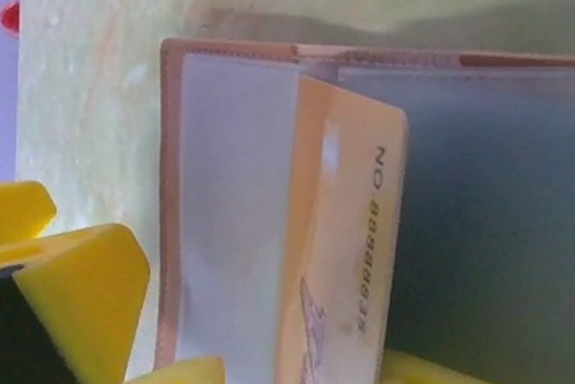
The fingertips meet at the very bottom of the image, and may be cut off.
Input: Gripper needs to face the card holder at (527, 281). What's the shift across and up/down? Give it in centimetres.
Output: Right by 3.1cm and up by 1.9cm
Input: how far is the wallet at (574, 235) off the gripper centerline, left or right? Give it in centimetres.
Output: Right by 3.5cm
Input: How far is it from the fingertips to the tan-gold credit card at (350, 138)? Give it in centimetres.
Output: 3.8cm
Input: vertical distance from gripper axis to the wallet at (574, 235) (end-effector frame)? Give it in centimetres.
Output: Up by 2.8cm
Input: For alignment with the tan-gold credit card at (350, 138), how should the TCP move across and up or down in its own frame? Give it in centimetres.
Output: Right by 0.7cm and up by 3.7cm
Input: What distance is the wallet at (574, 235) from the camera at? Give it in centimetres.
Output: 7.9cm
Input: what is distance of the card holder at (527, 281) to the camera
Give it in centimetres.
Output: 8.4cm
